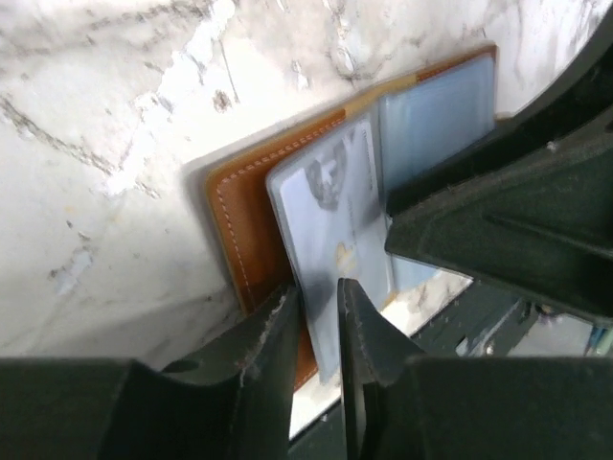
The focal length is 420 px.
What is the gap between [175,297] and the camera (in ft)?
0.413

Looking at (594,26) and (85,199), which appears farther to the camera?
(594,26)

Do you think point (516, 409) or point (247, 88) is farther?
point (247, 88)

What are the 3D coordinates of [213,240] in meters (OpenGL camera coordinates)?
(-0.028, -0.003, -0.129)

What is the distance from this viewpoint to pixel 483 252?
142mm

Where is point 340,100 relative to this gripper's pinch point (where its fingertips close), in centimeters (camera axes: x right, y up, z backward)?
(0.7, 6.7, 0.0)

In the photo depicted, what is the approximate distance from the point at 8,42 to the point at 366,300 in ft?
0.321

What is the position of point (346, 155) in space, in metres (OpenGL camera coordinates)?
(0.015, 0.026, -0.148)

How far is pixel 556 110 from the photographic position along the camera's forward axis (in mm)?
150

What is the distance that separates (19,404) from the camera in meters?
0.033

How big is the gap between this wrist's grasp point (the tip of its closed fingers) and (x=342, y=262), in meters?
0.018

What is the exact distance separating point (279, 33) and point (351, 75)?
3.5 cm

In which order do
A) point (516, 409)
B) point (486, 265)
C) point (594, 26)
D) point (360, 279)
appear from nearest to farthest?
point (516, 409) < point (486, 265) < point (360, 279) < point (594, 26)

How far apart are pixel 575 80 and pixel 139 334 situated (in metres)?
0.172

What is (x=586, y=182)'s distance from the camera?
12.3 centimetres

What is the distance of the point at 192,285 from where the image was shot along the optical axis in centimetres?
12.8

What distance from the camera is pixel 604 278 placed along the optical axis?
13.0cm

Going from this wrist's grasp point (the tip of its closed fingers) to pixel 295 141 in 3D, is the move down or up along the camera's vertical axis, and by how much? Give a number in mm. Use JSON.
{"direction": "up", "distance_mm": 50}

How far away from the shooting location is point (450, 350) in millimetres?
285

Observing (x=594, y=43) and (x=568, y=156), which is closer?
(x=568, y=156)

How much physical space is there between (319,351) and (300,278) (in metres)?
0.038

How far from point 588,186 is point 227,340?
0.385 feet

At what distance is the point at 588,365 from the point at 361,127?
0.423 feet

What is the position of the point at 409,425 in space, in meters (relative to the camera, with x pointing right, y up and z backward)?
(0.008, -0.015, -0.032)

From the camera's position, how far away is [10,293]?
3.82 inches

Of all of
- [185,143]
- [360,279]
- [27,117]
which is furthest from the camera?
[360,279]

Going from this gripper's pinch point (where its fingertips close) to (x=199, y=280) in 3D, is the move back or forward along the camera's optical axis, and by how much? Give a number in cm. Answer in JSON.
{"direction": "back", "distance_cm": 1.9}
